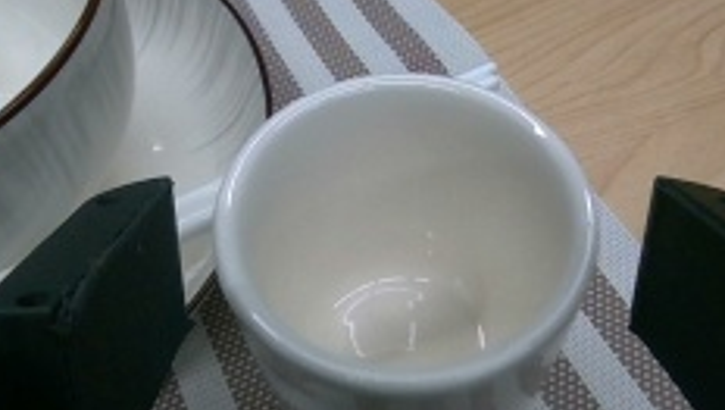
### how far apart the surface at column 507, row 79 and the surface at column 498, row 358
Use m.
0.147 metres.

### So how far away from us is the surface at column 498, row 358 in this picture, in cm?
9.9 centimetres.

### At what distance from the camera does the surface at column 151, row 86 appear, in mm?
222 millimetres.

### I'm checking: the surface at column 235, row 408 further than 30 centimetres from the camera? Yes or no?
No.

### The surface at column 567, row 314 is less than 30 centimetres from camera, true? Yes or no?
Yes.

